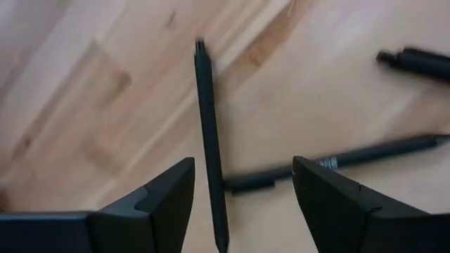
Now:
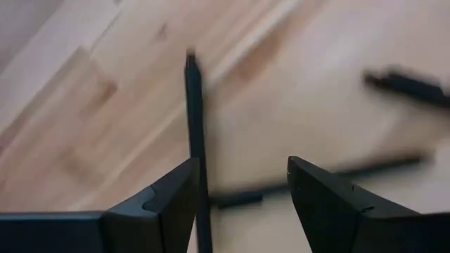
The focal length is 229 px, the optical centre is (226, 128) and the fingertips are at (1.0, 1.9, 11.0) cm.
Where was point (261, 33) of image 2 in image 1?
[269, 18]
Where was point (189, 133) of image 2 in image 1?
[201, 121]
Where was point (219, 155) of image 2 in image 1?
[232, 140]
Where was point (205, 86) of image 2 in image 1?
[215, 73]
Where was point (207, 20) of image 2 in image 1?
[214, 7]
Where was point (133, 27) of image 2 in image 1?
[142, 17]
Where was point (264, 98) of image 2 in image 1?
[275, 83]
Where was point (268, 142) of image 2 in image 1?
[279, 127]
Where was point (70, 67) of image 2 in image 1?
[85, 61]
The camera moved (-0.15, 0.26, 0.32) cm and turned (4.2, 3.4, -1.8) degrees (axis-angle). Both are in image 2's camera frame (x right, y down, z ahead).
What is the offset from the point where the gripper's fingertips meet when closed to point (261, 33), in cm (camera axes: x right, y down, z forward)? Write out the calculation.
In image 1: (269, 18)
Lens distortion: small
With the camera's turn undone = (269, 18) rotated by (-4.2, -3.4, 1.8) degrees = (257, 40)
Disparity in y = 40 - 33 = 7 px, too small to triangulate
Depth by eye ≈ 14.8 cm
Right of the camera = (x - centre x) · depth / focal length = (261 - 226) · 14.8 / 229 = 2.3 cm
Down from the camera = (y - centre y) · depth / focal length = (33 - 128) · 14.8 / 229 = -6.1 cm
Offset = (right, down, depth) - fingertips = (2.3, -6.1, 14.8) - (1.0, 1.9, 11.0) = (1.3, -8.0, 3.8) cm
Between the fingers? no
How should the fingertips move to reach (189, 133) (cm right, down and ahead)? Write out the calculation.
In image 1: (201, 121)
Lens distortion: small
With the camera's turn undone = (201, 121) rotated by (-4.2, -3.4, 1.8) degrees = (187, 137)
Disparity in y = 137 - 133 = 4 px, too small to triangulate
Depth by eye ≈ 14.9 cm
Right of the camera = (x - centre x) · depth / focal length = (189 - 226) · 14.9 / 229 = -2.4 cm
Down from the camera = (y - centre y) · depth / focal length = (133 - 128) · 14.9 / 229 = 0.3 cm
Offset = (right, down, depth) - fingertips = (-2.4, 0.3, 14.9) - (1.0, 1.9, 11.0) = (-3.4, -1.6, 3.9) cm
Between the fingers? no
